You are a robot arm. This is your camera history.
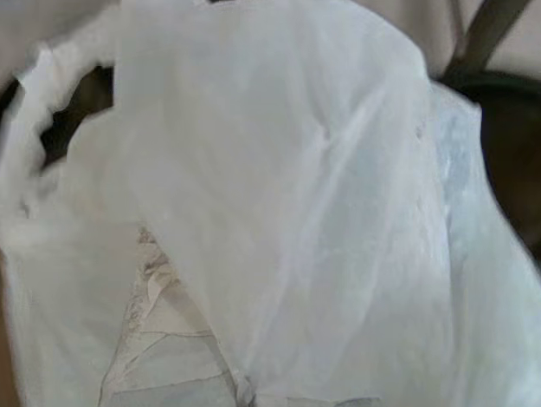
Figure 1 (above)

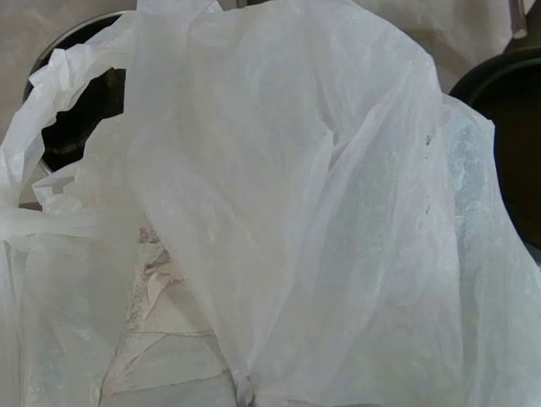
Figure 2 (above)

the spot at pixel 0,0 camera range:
0.850 m
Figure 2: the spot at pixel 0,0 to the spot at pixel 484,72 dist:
0.728 m
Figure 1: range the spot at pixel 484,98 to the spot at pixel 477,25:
0.242 m
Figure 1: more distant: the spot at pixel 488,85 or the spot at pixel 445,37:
the spot at pixel 445,37
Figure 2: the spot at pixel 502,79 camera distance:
0.527 m
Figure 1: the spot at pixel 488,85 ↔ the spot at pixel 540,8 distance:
0.574 m
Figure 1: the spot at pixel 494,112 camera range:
0.571 m
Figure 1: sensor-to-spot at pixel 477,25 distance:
0.765 m
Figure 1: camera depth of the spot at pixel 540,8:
1.029 m
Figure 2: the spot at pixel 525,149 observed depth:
0.547 m
